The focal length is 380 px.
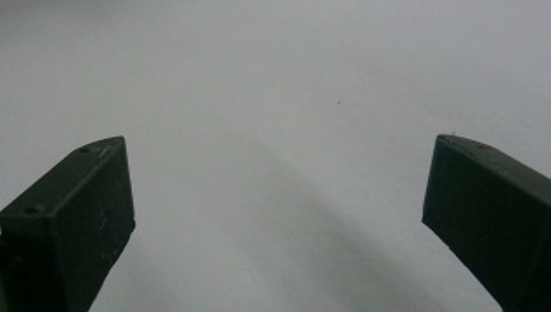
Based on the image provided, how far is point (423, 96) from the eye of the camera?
0.175m

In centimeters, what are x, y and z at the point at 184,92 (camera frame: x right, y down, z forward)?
(-4.9, -3.4, 19.9)

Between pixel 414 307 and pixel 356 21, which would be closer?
pixel 414 307

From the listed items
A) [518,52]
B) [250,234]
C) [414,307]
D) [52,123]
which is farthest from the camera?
[52,123]

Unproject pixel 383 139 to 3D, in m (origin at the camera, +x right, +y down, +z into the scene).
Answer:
(0.046, -0.007, 0.166)

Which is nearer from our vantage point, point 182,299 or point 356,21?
point 182,299

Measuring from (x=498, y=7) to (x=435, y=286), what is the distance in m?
0.146

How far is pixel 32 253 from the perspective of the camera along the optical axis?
67mm

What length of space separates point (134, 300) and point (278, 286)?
2.30 inches

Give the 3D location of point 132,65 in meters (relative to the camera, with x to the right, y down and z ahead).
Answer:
(-0.084, -0.053, 0.217)

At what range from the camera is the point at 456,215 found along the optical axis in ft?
0.293

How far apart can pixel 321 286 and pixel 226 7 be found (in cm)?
17.2

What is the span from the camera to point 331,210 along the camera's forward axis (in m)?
0.153

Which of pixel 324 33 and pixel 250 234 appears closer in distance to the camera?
pixel 250 234

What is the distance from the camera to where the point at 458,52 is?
0.185m

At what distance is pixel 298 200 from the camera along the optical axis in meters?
0.157

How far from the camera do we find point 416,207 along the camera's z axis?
0.149 metres

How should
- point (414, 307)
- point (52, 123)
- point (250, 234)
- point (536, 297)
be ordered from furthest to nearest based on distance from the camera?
point (52, 123)
point (250, 234)
point (414, 307)
point (536, 297)

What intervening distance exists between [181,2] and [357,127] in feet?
0.481

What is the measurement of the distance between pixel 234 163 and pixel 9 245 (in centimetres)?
11.0

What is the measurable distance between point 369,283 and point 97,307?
107 millimetres

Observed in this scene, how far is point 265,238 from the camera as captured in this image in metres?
0.151

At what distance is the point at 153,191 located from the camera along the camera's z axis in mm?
171
